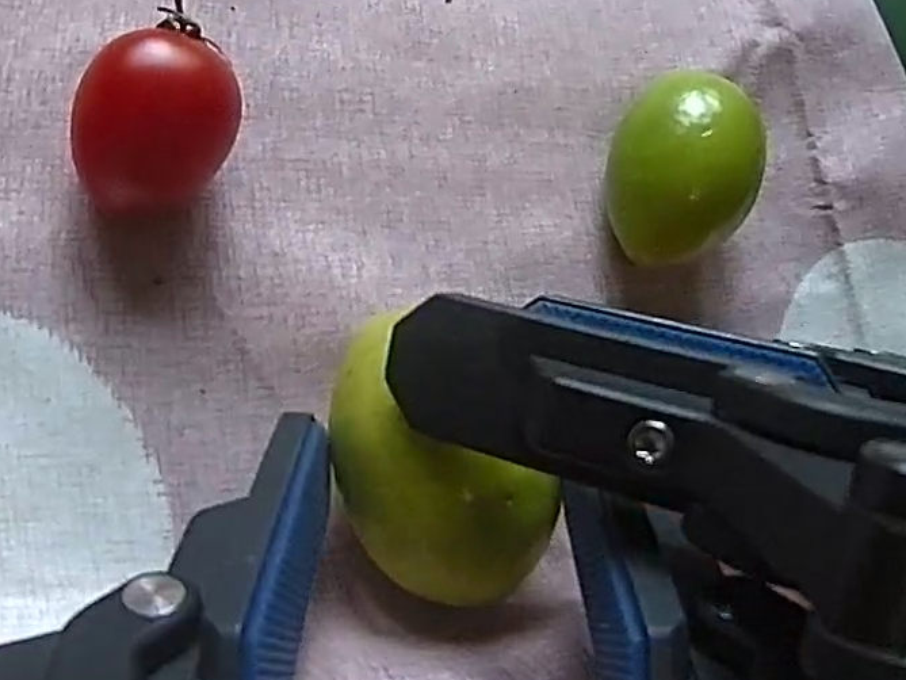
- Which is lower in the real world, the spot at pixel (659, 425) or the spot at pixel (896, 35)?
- The spot at pixel (896, 35).
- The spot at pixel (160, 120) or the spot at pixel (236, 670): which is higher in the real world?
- The spot at pixel (236, 670).
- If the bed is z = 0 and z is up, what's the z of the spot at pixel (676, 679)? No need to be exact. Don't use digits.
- Seven centimetres.
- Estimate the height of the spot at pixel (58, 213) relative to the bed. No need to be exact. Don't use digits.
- Zero centimetres.
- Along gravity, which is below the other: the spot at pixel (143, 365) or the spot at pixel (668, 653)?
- The spot at pixel (143, 365).
